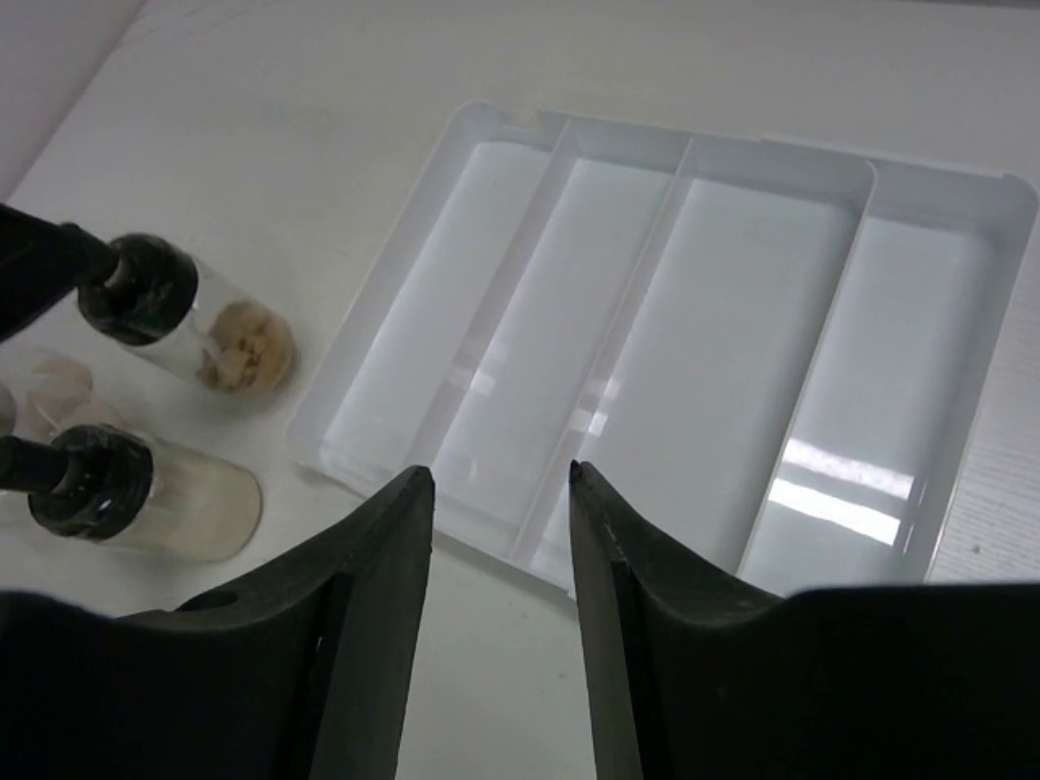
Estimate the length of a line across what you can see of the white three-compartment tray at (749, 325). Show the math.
Real size ≈ 34.5 cm
Edges: (349, 314), (975, 410)
Apparent size = √((975 − 349)² + (410 − 314)²) = 633 px
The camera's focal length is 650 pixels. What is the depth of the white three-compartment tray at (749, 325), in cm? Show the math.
Depth = focal length × real size ÷ apparent size = 650 × 34.5 ÷ 633 = 35.4 cm
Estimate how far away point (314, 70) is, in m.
0.540
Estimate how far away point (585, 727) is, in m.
0.309
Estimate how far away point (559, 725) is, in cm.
31.2
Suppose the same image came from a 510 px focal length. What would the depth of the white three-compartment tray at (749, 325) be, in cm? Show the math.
Depth = focal length × real size ÷ apparent size = 510 × 34.5 ÷ 633 = 27.8 cm
